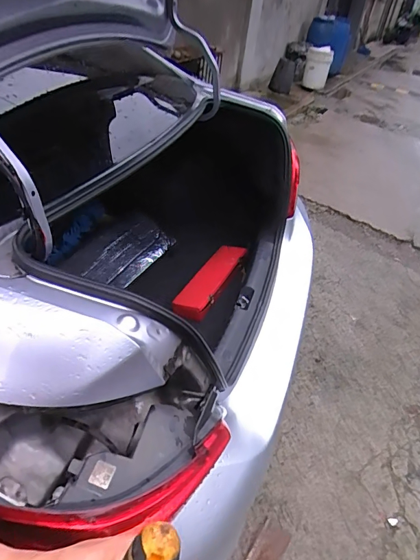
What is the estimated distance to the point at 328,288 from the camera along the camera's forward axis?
8.294 ft

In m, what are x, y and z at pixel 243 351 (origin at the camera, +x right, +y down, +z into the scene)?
(0.093, 0.194, 1.087)

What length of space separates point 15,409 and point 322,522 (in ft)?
4.349

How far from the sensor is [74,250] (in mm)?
1643

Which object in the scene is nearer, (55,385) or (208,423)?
(55,385)

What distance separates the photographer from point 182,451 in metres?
0.553

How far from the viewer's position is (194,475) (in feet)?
1.733

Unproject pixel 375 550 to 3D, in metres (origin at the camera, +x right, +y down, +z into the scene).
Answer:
(0.573, 0.940, 1.385)

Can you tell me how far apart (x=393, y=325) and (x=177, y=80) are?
1774 millimetres

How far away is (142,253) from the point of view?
1.595 m

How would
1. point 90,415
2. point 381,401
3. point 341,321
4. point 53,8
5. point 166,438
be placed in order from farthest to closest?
1. point 341,321
2. point 381,401
3. point 53,8
4. point 90,415
5. point 166,438

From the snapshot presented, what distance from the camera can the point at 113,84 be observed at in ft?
4.357

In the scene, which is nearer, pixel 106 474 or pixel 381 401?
pixel 106 474

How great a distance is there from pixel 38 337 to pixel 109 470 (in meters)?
0.192

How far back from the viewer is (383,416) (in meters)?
1.821

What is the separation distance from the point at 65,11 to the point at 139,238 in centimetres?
89.6

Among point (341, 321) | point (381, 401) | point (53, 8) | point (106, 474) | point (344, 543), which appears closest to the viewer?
point (106, 474)

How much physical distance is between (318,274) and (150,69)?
1641mm

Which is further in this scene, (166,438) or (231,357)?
(231,357)

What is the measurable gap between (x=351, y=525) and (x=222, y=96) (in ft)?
5.455

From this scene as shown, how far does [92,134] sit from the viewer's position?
1.049 meters

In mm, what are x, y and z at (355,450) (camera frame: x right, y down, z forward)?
(613, 717, 1677)

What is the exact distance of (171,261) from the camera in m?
1.780
